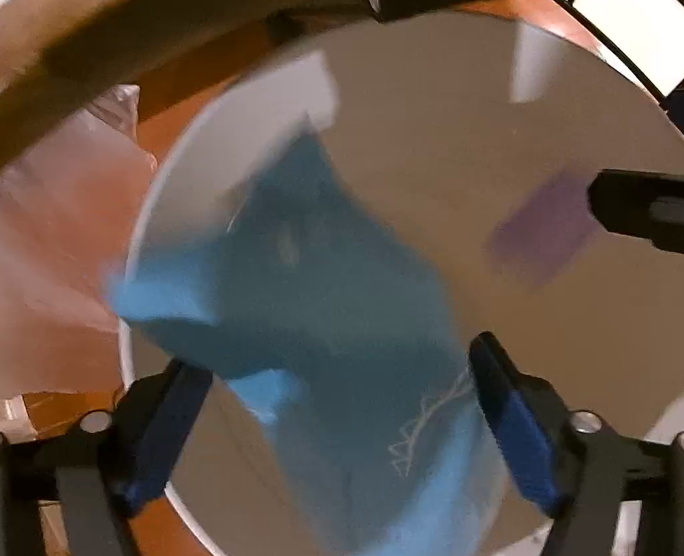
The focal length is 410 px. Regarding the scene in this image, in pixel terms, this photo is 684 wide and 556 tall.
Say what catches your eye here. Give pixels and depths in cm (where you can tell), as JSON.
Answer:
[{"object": "white round bin", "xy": [663, 349], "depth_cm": 15.1}, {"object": "blue wrapper", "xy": [322, 310]}, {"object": "plastic-covered wooden table", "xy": [90, 25]}]

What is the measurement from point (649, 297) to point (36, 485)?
238 millimetres

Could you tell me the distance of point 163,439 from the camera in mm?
80

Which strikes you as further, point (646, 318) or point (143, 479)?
point (646, 318)

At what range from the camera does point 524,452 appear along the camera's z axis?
7.5cm

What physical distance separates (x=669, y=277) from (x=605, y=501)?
162 millimetres

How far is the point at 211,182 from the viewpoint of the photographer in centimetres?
15.5

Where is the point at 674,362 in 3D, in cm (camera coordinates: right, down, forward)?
(15.8, 4.5, 14.4)

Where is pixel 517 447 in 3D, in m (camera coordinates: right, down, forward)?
(0.039, 0.038, 0.079)

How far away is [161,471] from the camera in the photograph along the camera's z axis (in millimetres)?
75

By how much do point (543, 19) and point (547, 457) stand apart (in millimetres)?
1381

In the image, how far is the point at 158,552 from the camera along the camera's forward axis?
23.11 inches

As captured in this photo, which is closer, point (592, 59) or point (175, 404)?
point (175, 404)

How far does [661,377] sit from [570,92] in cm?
14.1

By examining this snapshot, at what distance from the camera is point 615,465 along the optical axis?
0.057m

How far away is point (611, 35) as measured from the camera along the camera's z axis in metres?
0.880

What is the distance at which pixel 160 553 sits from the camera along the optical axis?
1.924 feet
